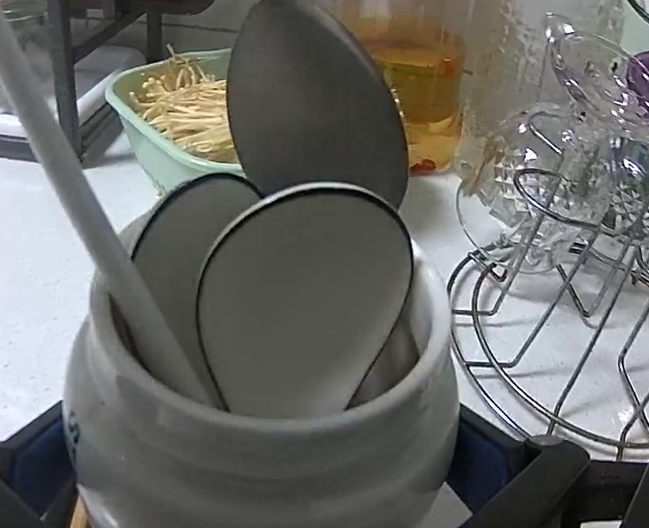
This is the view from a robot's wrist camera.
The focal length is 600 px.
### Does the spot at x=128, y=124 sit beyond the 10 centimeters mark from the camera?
yes

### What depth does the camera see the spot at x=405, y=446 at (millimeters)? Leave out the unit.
88

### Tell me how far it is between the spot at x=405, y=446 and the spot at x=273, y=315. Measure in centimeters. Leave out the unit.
3

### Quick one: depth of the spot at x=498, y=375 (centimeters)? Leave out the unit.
27

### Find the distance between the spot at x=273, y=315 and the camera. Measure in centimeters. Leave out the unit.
9

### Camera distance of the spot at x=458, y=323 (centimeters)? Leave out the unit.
29

